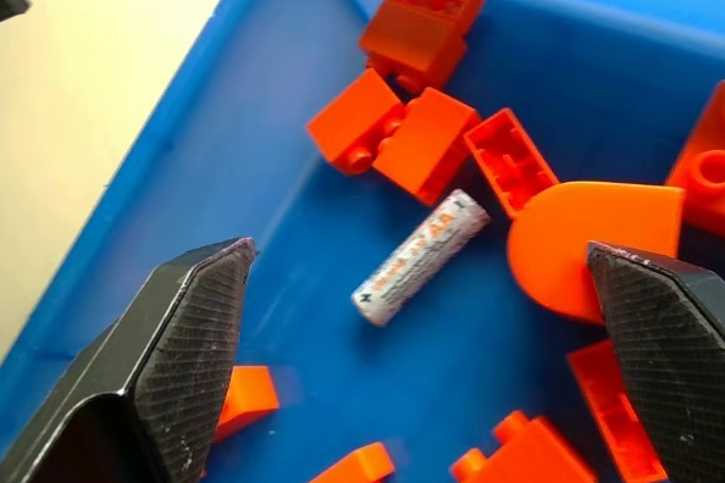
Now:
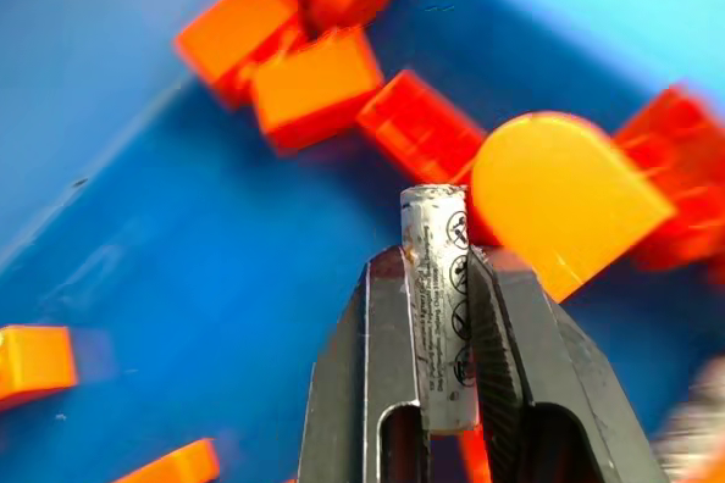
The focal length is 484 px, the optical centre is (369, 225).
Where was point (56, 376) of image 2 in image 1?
[265, 402]
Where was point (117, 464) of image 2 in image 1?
[318, 466]
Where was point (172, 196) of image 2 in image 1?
[323, 250]
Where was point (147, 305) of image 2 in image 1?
[319, 339]
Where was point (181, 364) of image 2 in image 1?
[351, 382]
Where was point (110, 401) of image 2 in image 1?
[305, 417]
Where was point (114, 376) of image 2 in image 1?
[304, 397]
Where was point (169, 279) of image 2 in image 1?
[331, 316]
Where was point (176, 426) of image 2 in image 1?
[355, 433]
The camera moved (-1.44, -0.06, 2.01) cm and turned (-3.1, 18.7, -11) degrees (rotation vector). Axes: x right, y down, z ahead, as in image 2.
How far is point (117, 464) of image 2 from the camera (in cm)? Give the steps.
Same point in image 1: (318, 466)
Lens distortion: small
With the camera's turn undone = (318, 466) rotated by (3.1, -18.7, 11) degrees = (102, 427)
Shift in y = 427 − 464 = -37 px
Pixels from centre = 427 − 225 = 202 px
Depth = (focal length × move down − pixels from centre × move ahead) ÷ shift = (484 × (-0.06) − 202 × 2.01) ÷ (-37) = (-29.04 − 406.02) ÷ (-37) = -435.06 ÷ (-37) = 11.8 cm
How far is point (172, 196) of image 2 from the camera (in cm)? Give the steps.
Same point in image 1: (323, 250)
Lens distortion: small
With the camera's turn undone = (323, 250) rotated by (3.1, -18.7, 11) degrees = (151, 199)
Shift in x = 151 − 172 = -21 px
Pixels from centre = 151 − 369 = -218 px
Depth = (focal length × move right − pixels from centre × move ahead) ÷ shift = (484 × (-1.44) − (-218) × 2.01) ÷ (-21) = (-696.96 − (-438.18)) ÷ (-21) = -258.78 ÷ (-21) = 12.3 cm
